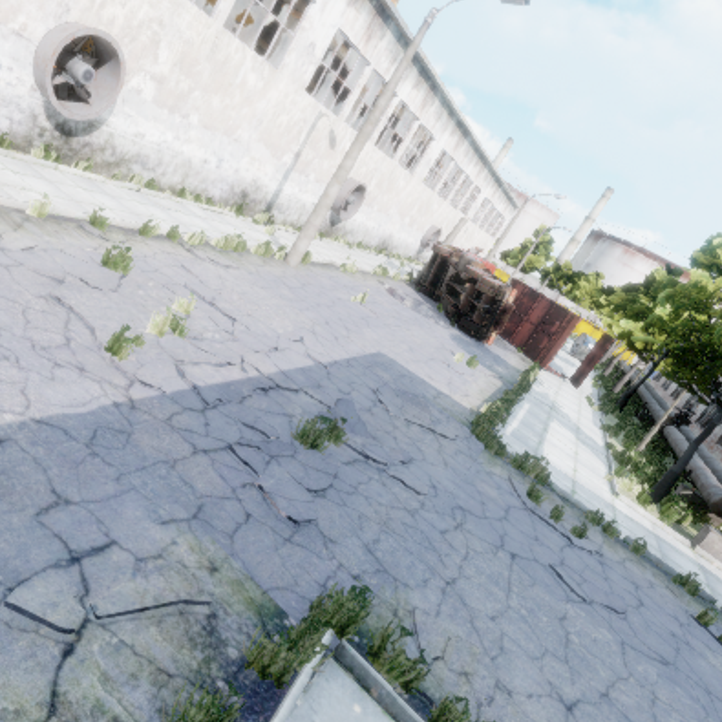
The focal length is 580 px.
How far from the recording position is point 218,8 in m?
15.8

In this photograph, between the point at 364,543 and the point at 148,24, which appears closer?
the point at 364,543

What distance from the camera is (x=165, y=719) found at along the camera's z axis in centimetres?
390

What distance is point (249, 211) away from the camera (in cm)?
2343

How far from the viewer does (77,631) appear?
400 centimetres

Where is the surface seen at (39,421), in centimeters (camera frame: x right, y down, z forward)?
(-318, 59, 551)

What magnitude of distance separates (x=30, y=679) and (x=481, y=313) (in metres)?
24.9

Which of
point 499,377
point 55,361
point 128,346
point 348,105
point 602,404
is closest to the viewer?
point 55,361

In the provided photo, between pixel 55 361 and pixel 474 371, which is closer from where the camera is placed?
pixel 55 361

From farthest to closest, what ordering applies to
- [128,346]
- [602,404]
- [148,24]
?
[602,404] > [148,24] > [128,346]

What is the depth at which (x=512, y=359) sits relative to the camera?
93.2 feet

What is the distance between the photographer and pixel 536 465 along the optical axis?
13.0 m

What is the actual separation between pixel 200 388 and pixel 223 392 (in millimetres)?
476

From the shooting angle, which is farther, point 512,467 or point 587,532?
point 512,467

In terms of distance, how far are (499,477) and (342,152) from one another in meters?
19.6

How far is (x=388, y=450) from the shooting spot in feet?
32.8

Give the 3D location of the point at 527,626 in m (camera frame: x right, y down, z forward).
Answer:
(1.94, 3.13, 7.68)

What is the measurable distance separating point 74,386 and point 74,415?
1.87 feet

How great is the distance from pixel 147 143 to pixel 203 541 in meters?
14.7

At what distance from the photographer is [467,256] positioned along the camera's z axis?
29832mm

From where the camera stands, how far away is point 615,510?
576 inches

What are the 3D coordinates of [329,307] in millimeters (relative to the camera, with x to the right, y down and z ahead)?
(-966, -1595, 16898)

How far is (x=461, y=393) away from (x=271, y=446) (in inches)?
377
